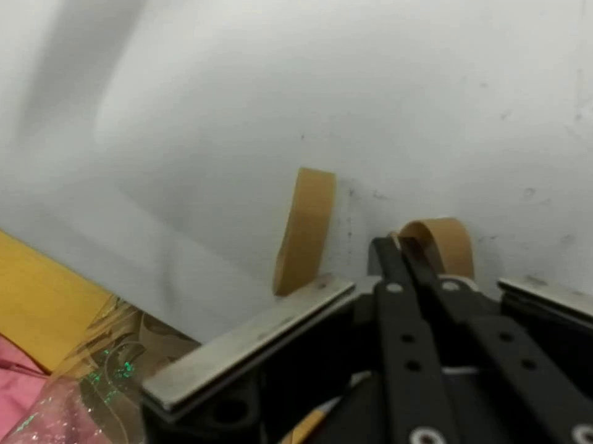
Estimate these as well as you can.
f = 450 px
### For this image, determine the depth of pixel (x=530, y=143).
Pixel (x=530, y=143) sits 0.147 m from the camera.

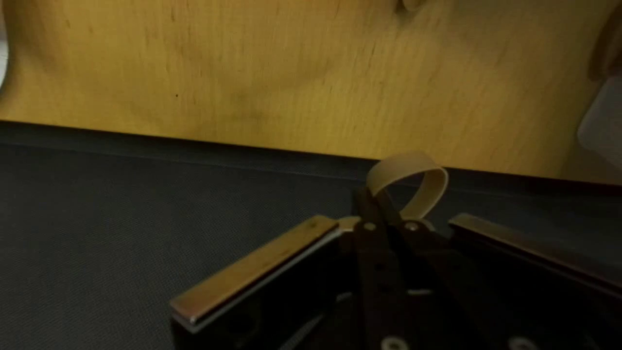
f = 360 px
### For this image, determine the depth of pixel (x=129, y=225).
Pixel (x=129, y=225) sits 0.308 m from the camera.

